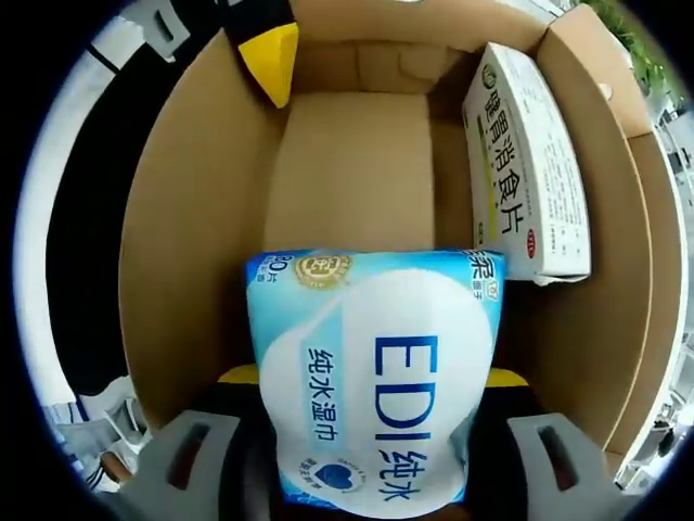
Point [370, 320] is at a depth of 6.4 cm.
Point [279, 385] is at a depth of 6.3 cm.
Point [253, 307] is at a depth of 7.4 cm.
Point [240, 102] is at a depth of 7.2 cm.
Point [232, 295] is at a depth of 9.2 cm.
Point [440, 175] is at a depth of 11.9 cm.
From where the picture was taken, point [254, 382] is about 7.4 cm away.
